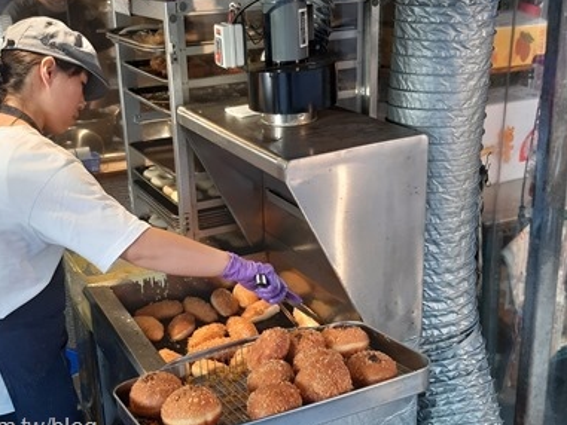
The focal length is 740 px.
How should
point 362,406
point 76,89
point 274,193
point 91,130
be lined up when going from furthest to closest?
point 91,130 > point 274,193 > point 76,89 > point 362,406

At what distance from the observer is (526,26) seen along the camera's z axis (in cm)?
215

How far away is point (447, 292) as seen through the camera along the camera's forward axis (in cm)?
187

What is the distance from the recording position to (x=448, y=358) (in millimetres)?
1917

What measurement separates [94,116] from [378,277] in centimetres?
250

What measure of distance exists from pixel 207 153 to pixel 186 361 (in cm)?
74

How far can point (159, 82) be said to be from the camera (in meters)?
2.36

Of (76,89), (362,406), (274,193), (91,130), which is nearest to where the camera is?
(362,406)

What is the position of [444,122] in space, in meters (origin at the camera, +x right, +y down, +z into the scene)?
(0.38, -0.21, 1.76)

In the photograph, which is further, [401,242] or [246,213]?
[246,213]

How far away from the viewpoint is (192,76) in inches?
82.6

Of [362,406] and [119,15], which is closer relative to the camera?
[362,406]

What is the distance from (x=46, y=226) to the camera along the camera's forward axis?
1567 mm

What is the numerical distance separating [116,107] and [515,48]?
91.4 inches

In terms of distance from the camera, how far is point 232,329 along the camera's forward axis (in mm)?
1942

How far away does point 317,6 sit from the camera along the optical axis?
1818 millimetres

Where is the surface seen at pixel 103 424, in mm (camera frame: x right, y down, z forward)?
(-554, 652, 2244)

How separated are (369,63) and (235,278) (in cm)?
80

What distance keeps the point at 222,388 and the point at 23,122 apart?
2.50ft

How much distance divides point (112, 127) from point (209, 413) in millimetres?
2714

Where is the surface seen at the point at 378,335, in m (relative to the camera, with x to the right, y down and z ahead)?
(0.21, 0.28, 1.68)

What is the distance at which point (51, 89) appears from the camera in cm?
175

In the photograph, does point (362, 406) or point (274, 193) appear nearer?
point (362, 406)
